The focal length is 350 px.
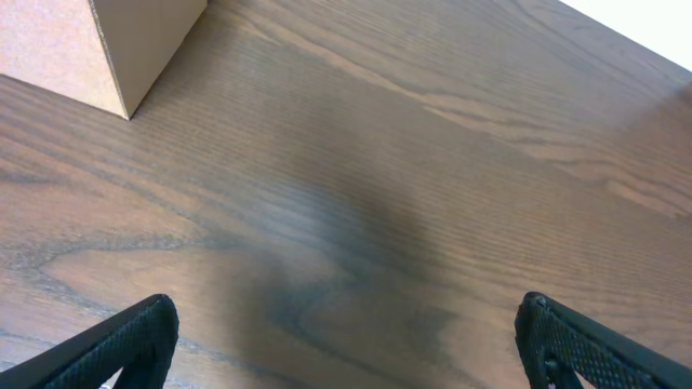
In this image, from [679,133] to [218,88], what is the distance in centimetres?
60.1

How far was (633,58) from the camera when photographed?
0.537 metres

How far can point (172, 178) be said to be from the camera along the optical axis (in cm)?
22.8

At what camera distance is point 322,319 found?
0.222 m

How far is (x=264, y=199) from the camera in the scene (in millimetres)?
243

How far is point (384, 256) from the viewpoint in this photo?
25.5cm

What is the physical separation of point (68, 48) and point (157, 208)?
0.098m

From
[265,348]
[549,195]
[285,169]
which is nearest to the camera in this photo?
[265,348]

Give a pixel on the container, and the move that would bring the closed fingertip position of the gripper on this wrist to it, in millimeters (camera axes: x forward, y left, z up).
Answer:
(98,44), offset (86, 127, 112)

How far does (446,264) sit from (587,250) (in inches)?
6.32

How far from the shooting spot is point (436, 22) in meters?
0.403

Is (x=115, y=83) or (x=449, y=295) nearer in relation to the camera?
(x=115, y=83)

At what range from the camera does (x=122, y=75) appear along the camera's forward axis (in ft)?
0.680

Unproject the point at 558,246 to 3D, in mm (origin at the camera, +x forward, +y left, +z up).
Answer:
(316, -195, -49)

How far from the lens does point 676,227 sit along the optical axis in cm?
38.8

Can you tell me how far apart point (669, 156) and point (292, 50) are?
0.492m

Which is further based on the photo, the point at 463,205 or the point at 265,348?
the point at 463,205

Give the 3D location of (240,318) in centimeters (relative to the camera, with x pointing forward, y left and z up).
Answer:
(20.7, 6.1, -7.4)
